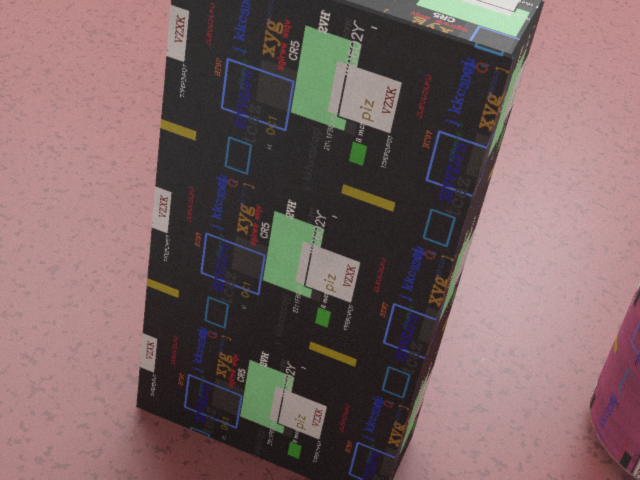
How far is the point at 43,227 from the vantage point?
504 millimetres

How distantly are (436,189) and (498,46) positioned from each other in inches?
1.86

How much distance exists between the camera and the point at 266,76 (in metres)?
0.332

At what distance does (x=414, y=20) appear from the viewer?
12.13 inches

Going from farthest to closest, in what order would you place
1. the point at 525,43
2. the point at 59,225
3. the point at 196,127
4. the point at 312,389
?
the point at 59,225
the point at 312,389
the point at 196,127
the point at 525,43

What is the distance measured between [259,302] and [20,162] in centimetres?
20.2

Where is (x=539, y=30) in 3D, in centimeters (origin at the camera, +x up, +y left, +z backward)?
(12.8, -13.4, -72.0)

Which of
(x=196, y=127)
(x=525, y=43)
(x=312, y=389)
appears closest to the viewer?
(x=525, y=43)

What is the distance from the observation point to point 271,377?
1.306 ft

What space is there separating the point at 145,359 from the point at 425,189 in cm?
13.5

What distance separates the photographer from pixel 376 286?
1.180 feet

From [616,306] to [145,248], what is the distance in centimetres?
20.8

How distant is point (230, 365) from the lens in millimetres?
402

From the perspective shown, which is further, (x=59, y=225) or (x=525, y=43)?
(x=59, y=225)

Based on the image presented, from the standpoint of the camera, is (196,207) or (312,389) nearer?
(196,207)

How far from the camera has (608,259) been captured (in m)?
0.549

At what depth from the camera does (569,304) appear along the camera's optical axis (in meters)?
0.519

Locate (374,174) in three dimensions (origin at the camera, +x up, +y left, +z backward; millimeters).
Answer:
(19, -16, -337)

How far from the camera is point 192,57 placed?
0.338 meters

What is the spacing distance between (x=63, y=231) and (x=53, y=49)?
0.493ft

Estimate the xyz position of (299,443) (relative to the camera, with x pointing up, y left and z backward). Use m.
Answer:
(-0.071, 0.007, -0.411)

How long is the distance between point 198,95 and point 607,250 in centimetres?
27.5

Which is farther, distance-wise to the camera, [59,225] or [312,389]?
[59,225]
